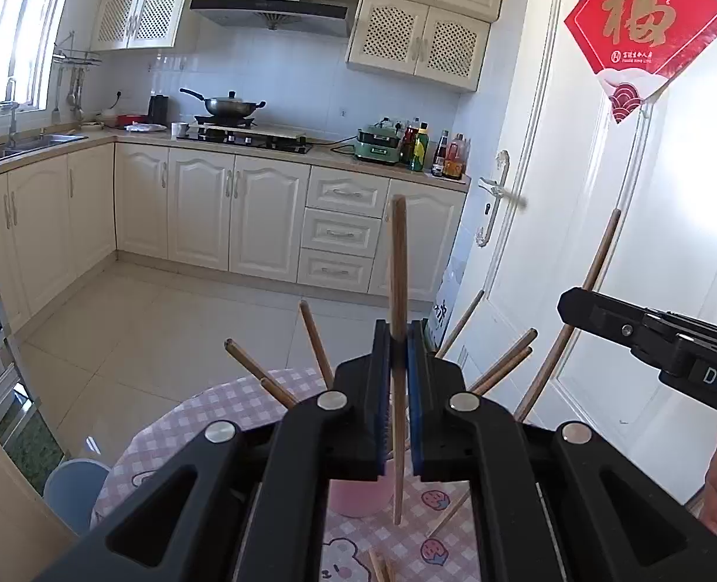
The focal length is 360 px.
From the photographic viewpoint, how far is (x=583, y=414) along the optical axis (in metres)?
0.50

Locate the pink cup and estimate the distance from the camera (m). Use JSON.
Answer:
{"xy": [358, 502], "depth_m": 0.291}

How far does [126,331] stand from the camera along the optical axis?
4.632 ft

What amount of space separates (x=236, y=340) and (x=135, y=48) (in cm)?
192.0

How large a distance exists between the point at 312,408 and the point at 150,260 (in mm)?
2237

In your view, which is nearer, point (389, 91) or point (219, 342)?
point (219, 342)

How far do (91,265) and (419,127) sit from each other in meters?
2.08

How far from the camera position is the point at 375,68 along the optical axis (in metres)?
1.72

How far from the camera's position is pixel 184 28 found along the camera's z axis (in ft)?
5.18

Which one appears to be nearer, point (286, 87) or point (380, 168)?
point (380, 168)

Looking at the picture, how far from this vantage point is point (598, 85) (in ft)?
1.51

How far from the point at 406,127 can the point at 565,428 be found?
2176 millimetres

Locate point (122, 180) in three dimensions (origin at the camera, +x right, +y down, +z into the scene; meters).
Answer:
(-1.382, -0.567, 1.688)

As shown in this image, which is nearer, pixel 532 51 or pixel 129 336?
pixel 532 51

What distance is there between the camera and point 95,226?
1610 mm

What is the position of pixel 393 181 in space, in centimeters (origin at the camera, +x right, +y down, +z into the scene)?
(17.1, -53.8, 172.4)

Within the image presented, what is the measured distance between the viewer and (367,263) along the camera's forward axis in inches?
76.26

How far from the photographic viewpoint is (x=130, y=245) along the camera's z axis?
1.88 metres
